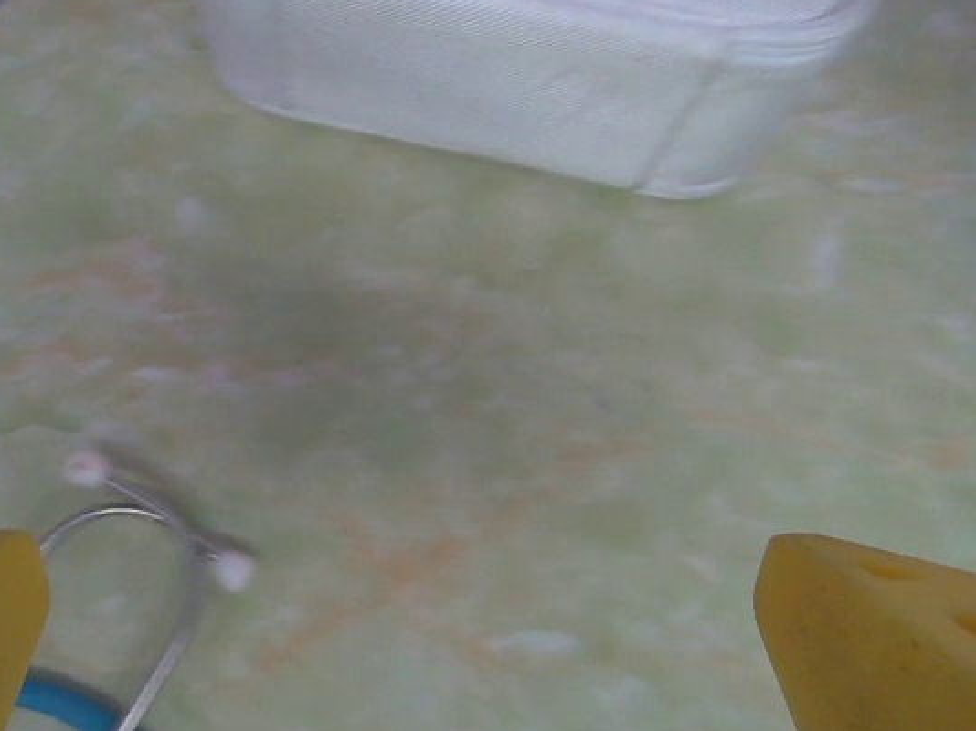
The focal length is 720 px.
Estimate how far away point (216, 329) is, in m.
0.270
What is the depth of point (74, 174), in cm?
29.6
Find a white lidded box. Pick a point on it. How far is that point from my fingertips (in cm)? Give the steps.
Where the fingertips would meet: pixel (399, 525), depth ≈ 9.5 cm
White lidded box: pixel (538, 30), depth ≈ 24.4 cm
Forward = object depth − fingertip depth = 24.4 − 9.5 = 14.9 cm
Right of the fingertips ≈ 4.9 cm
Down from the fingertips ≈ -12.2 cm
Total distance = √(forward² + right² + down²) = √(14.9² + 4.9² + (-12.2)²) = 19.9 cm
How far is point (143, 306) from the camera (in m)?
0.272
